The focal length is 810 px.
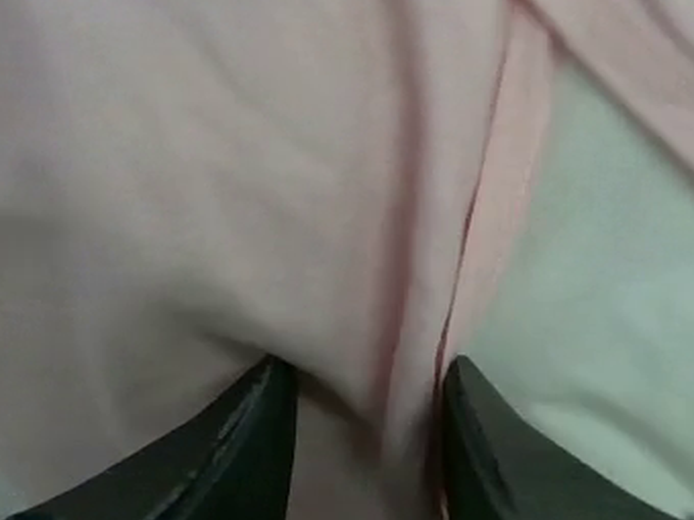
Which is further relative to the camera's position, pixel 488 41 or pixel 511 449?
pixel 488 41

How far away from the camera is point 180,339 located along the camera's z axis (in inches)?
5.42

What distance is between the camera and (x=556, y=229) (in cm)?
14.4

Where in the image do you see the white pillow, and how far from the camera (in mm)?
(664, 349), 149 mm

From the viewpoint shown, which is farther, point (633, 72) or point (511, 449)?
point (633, 72)

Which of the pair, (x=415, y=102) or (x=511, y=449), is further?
(x=415, y=102)

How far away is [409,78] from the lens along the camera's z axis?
0.436ft

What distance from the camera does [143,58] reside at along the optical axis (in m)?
0.127

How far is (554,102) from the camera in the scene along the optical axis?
0.467ft

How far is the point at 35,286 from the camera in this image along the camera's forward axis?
135 millimetres

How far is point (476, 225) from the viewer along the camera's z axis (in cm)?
13.7

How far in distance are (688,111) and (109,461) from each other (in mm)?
120

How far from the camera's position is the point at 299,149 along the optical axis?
0.133 metres

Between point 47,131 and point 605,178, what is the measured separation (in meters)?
0.094

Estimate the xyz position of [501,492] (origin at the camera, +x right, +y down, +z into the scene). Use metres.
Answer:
(0.016, 0.024, 0.083)

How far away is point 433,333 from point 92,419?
61mm

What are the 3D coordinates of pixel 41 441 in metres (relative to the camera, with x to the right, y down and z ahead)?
(-0.053, 0.032, 0.144)
